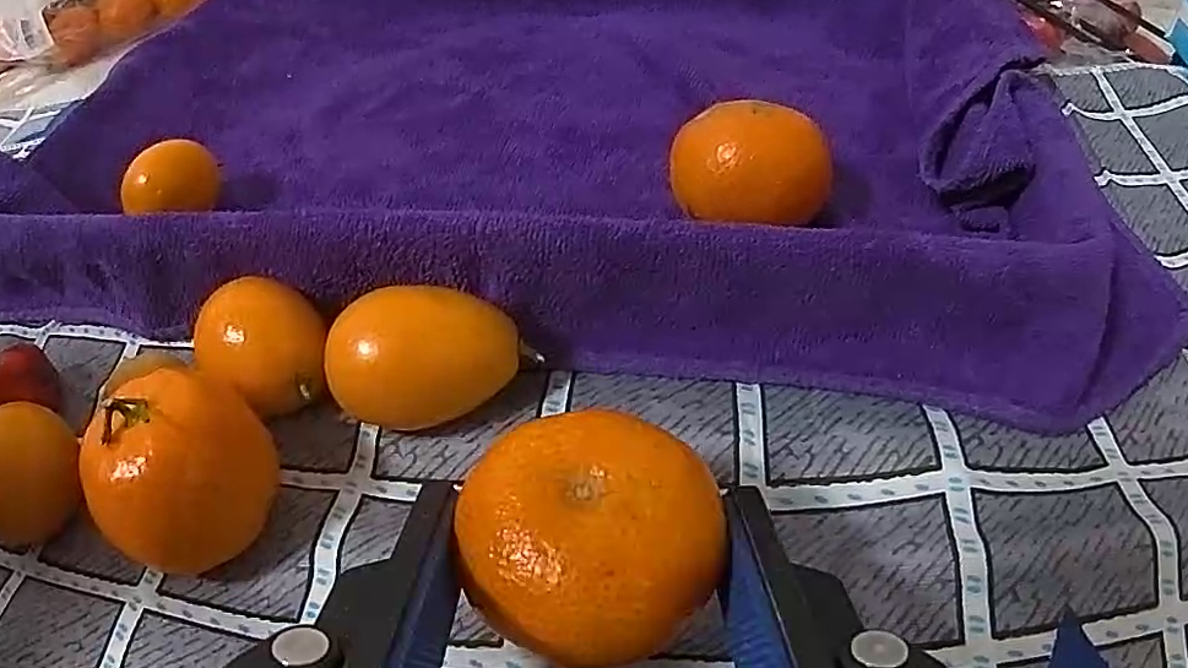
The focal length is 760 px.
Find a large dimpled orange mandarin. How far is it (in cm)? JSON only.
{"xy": [591, 536], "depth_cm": 9.9}
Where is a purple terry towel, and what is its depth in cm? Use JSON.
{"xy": [527, 82], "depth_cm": 26.8}
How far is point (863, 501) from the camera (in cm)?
14.1
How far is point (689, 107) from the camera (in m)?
0.245
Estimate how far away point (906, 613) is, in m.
0.122
